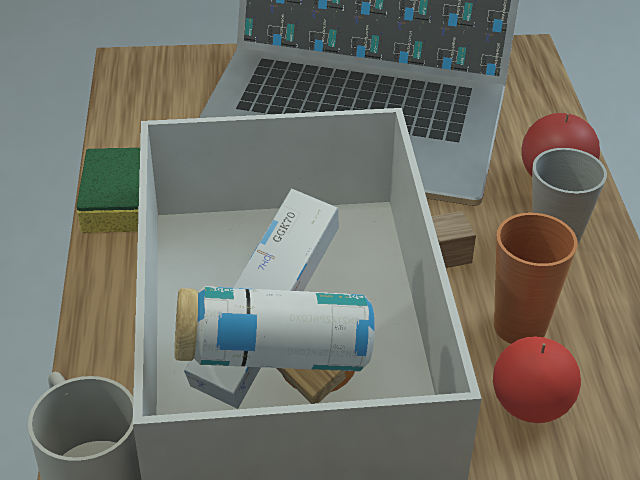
camera to the cup @ 568,177 distance pls
Answer in cm. Round it.
The depth of the cup @ 568,177 is 114 centimeters.
How far is pixel 179,364 from me, looking through this camera, in cm? Round it.
The distance between the lens and pixel 179,364 is 101 centimeters.
Let me know the depth of the sponge @ 109,190. Answer in cm. Round it.
In camera coordinates, the sponge @ 109,190 has a depth of 114 centimeters.
Estimate depth: the cube @ 455,238. Answer in cm. Round it.
From the look of it, the cube @ 455,238 is 109 centimeters from the camera.
Quick one: depth of pixel 399,13, in cm? Round it.
The distance from the camera to pixel 399,13 is 134 centimeters.
From where this photo was taken, how far away is pixel 569,21, in cm? Round it.
The range from the camera to pixel 569,21 is 314 centimeters.
How much distance separates the camera from pixel 232,91, in cm? Round it.
The camera sees pixel 232,91 at a depth of 132 centimeters.
how far is the cube @ 455,238 from the cup @ 568,177 in real life
Answer in cm. Round it.
distance from the cup @ 568,177 to the cube @ 455,238 is roughly 15 centimeters
